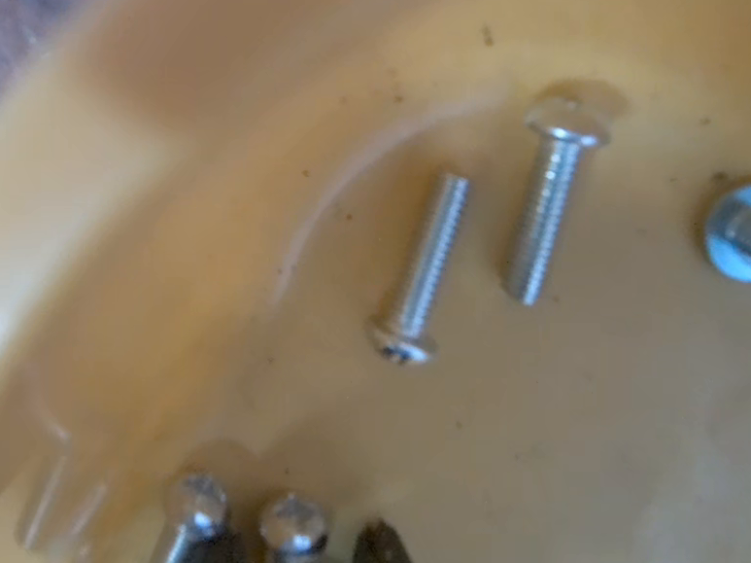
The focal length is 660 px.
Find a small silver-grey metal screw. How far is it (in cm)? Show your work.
Pixel: (396, 330)
Opposite edges: (395, 362), (435, 181)
Size in pixels = √((435 − 395)² + (362 − 181)²) = 185 px
Physical size ≈ 2.5 cm
Distance from the camera = focal length × physical size / size in pixels = 660 × 2.5 / 185 = 8.9 cm
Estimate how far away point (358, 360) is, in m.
0.10
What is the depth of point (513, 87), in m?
0.09
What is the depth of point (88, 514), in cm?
10.3
